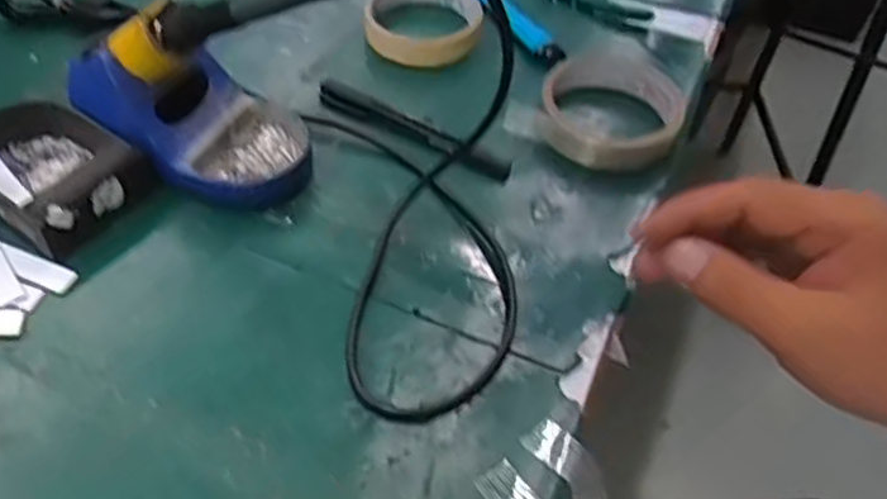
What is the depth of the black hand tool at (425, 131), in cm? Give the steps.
Edges: (319, 88), (510, 171)
Real size across the view: about 13.2 cm
Size in pixels = sqrt((510 - 319)^2 + (171 - 88)^2) = 208 px
Focal length: about 780 px
Depth = focal length * real size / size in pixels = 780 * 13.2 / 208 = 49.5 cm
